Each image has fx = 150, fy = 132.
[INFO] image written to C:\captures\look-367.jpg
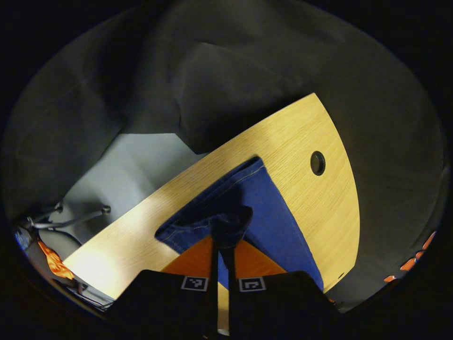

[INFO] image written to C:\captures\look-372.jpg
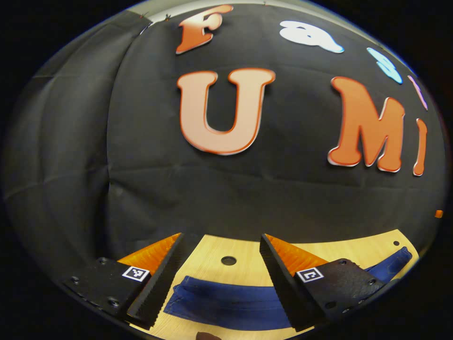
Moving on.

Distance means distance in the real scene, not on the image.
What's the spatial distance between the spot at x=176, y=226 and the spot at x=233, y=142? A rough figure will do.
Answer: approximately 0.47 meters
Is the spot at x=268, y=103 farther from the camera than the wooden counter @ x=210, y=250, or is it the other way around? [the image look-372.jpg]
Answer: the wooden counter @ x=210, y=250
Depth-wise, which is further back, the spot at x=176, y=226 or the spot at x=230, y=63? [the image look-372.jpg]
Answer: the spot at x=176, y=226
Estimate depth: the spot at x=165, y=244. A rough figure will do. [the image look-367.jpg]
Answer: approximately 0.20 meters
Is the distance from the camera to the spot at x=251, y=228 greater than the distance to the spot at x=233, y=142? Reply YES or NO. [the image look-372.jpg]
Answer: YES
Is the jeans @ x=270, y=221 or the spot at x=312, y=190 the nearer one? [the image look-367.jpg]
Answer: the jeans @ x=270, y=221
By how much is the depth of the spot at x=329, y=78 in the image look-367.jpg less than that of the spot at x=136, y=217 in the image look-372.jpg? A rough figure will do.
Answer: 0.35 meters
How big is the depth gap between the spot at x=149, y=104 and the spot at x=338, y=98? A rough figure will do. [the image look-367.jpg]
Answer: approximately 0.33 meters
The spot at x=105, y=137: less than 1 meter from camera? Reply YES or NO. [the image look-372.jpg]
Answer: YES
